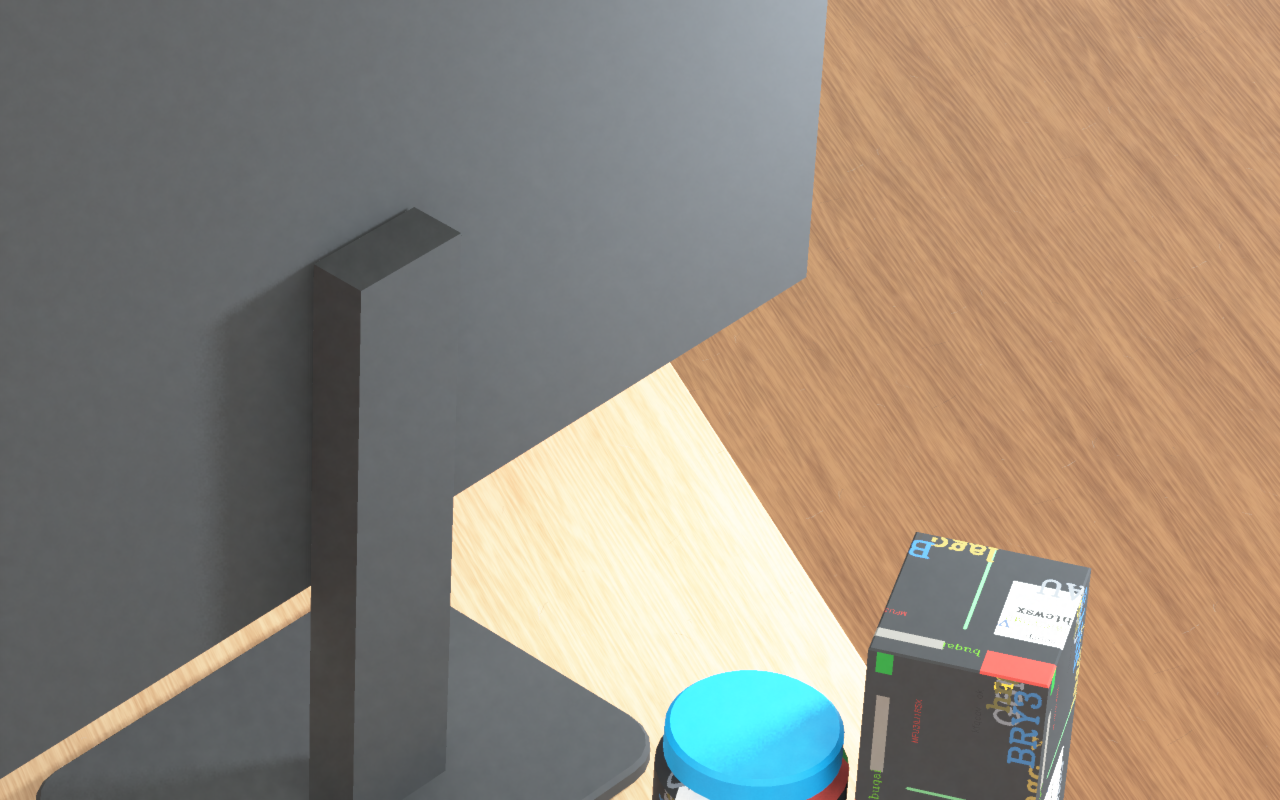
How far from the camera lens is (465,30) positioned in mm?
2016

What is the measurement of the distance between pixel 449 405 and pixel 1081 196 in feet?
6.894

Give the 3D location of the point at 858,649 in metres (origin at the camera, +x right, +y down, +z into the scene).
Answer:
(0.151, 0.173, 3.656)

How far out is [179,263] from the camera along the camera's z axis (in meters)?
1.942

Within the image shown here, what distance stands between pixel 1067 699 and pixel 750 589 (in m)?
0.317

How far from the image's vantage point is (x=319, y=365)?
79.87 inches

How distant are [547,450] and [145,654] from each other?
387mm

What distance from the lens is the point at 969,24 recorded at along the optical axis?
4318 mm

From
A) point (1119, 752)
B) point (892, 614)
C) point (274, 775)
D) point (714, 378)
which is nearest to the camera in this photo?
point (892, 614)

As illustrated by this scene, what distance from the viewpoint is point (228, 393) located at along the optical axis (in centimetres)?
200.0

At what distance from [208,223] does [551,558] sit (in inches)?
16.33

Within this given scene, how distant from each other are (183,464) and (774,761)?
0.250 metres

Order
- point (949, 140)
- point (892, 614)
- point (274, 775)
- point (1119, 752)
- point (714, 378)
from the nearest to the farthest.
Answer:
point (892, 614) → point (274, 775) → point (1119, 752) → point (714, 378) → point (949, 140)

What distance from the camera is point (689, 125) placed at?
216.4cm

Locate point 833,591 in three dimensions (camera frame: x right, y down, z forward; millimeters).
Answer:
(136, 134, 3707)

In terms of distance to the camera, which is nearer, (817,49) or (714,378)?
(817,49)

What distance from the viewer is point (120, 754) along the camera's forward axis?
218.3 centimetres

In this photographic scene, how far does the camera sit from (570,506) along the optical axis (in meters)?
2.349

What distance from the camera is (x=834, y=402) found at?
153.08 inches

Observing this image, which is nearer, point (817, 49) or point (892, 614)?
point (892, 614)

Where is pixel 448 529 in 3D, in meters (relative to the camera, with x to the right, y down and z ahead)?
(-0.076, 0.052, 2.107)

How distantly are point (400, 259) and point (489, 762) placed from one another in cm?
27.4

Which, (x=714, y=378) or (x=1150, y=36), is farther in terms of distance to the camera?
(x=1150, y=36)
